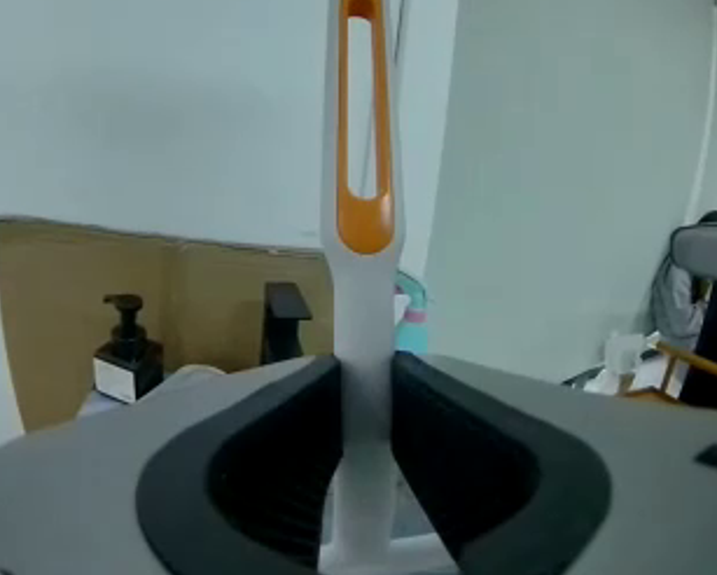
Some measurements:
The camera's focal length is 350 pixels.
What's the depth of the handle seen at [358, 132] in this frame? Tell me briefly. Don't guess: give 'NOT_FOUND' if it isn't shown.
The camera is 49.8 centimeters from the handle seen at [358, 132].

